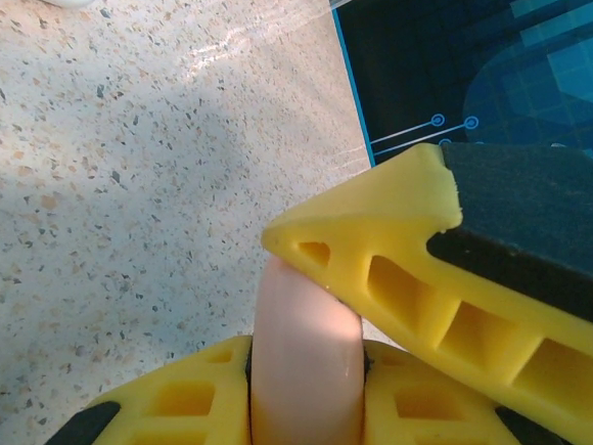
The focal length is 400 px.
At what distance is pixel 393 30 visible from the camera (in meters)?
0.575

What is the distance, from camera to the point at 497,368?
0.187 feet

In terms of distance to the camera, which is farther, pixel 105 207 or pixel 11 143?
pixel 105 207

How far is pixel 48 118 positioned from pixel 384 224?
112mm

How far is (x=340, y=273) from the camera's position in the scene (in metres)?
0.067

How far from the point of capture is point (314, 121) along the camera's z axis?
0.346 metres

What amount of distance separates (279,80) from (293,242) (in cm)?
25.4

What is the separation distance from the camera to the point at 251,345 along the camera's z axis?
0.274 feet

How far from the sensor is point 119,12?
15.9 centimetres

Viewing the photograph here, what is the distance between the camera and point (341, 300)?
0.228 feet

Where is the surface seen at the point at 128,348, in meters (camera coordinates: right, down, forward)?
(-0.052, 0.039, 0.124)

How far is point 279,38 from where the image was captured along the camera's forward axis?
0.324 meters

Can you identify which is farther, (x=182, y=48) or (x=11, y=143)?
(x=182, y=48)

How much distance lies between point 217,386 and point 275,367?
0.011 metres

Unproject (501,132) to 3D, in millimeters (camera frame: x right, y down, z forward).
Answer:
(261, -114, 499)

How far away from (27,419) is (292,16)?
0.372 metres

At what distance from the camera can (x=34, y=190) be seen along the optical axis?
0.110m

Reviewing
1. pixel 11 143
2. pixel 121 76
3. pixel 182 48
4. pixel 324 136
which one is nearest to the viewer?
pixel 11 143

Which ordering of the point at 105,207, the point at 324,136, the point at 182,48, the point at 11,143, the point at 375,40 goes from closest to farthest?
1. the point at 11,143
2. the point at 105,207
3. the point at 182,48
4. the point at 324,136
5. the point at 375,40

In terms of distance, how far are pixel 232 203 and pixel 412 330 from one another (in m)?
0.146

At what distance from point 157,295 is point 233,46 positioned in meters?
0.170

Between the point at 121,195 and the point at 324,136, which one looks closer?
the point at 121,195

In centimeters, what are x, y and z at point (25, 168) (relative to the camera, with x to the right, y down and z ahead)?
(-7.5, -1.5, 11.0)
